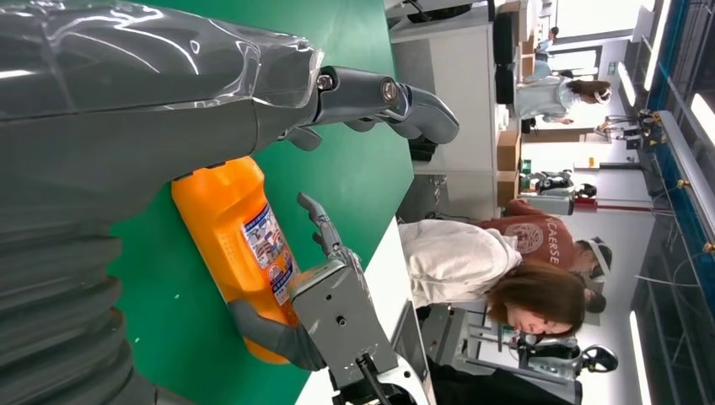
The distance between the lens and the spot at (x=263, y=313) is 32 centimetres.
